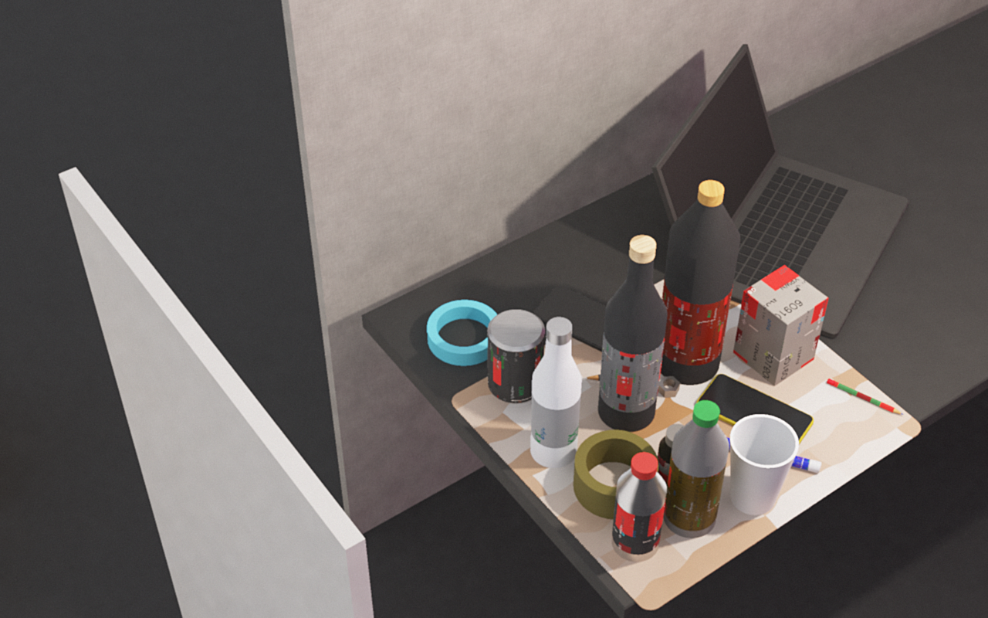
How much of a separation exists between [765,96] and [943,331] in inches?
24.67

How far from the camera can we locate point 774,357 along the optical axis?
1.941 m

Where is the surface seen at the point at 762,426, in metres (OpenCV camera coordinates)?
(0.329, 0.144, 1.802)

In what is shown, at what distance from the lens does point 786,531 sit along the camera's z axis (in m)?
2.588

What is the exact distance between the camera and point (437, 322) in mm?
2025

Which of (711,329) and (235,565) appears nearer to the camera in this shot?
(235,565)

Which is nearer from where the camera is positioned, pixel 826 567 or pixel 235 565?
pixel 235 565

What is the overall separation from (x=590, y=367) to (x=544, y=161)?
404 millimetres

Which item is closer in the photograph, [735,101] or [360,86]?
[360,86]

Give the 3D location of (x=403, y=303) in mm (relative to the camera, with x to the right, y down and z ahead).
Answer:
(-128, -8, 2083)

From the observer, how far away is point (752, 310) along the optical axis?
1.931m

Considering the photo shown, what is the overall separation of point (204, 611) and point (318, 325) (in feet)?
3.113

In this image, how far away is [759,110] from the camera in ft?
7.300

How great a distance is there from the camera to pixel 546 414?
180.5 centimetres

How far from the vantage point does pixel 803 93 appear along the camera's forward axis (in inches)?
101.23

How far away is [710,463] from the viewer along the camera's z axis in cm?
170.0

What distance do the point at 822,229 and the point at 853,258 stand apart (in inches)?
2.72
